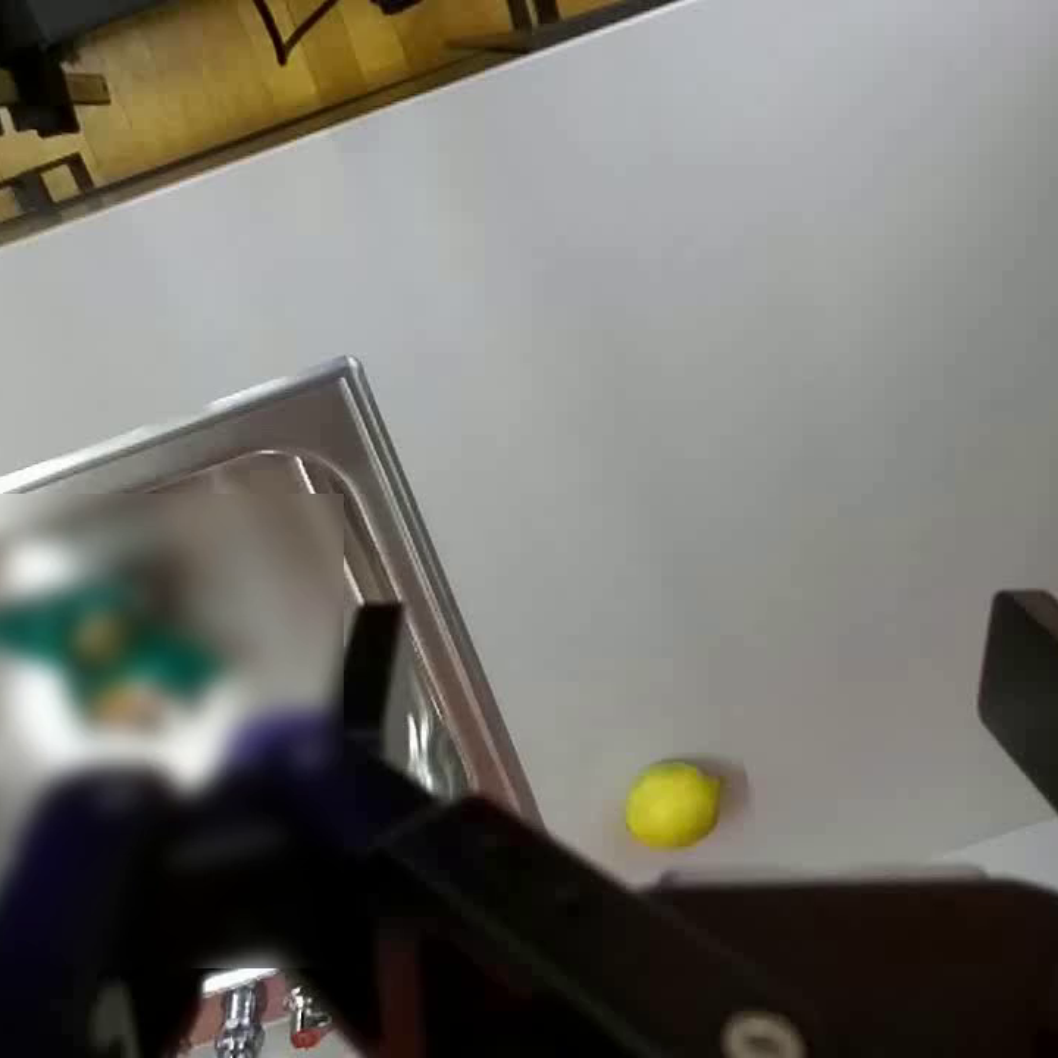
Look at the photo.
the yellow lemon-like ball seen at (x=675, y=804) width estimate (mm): 59
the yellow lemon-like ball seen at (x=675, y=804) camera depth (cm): 69
